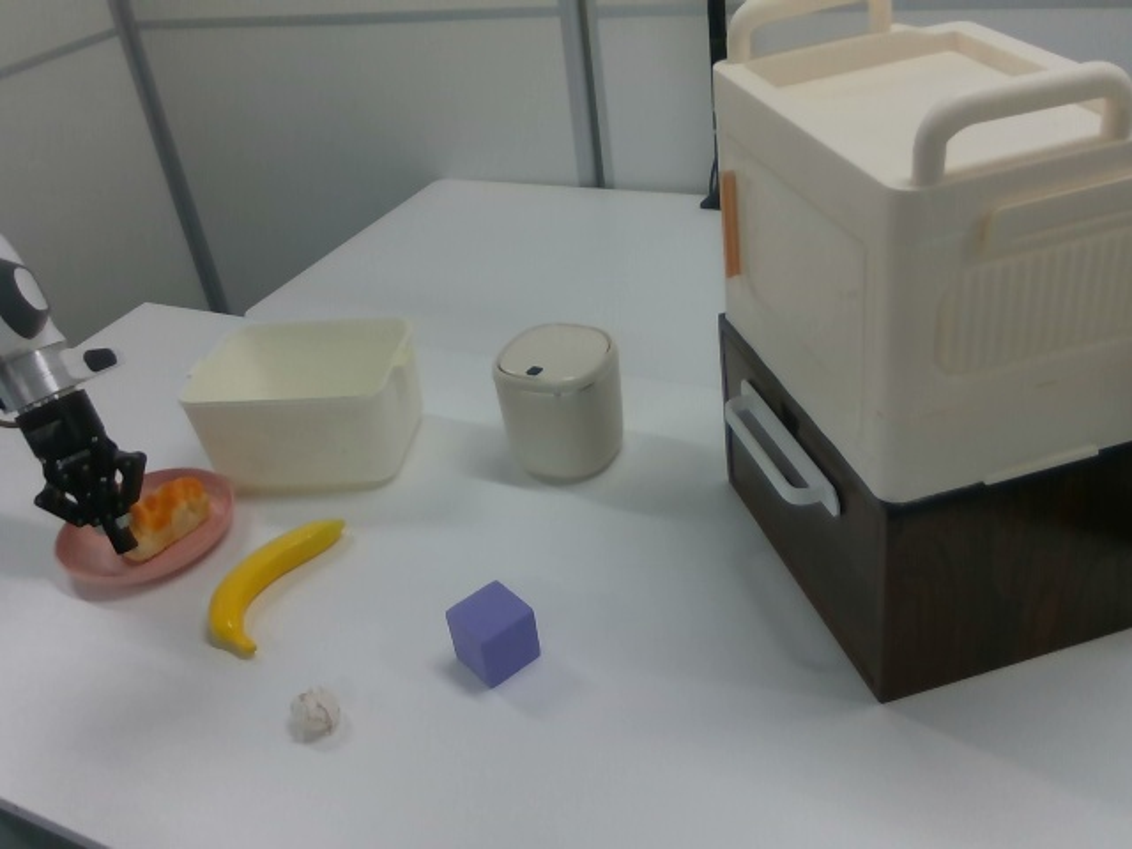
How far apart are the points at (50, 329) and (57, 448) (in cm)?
12.4
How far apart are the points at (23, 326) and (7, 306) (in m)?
0.03
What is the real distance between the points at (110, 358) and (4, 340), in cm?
13.8
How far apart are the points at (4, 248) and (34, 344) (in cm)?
10.3
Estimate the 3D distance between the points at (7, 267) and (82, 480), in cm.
24.2
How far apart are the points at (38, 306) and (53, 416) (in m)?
0.12
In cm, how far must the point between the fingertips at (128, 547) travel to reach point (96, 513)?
5.0
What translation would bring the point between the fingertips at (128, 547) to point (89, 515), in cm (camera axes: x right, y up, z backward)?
-3.4, 3.6, 1.9
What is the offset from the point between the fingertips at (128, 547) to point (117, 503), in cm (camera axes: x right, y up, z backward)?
-0.1, 5.0, 2.4
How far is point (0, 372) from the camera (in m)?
1.09
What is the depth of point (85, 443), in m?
1.13
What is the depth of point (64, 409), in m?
1.11
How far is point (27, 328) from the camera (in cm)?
103.8
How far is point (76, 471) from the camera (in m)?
1.14
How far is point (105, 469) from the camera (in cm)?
114.0
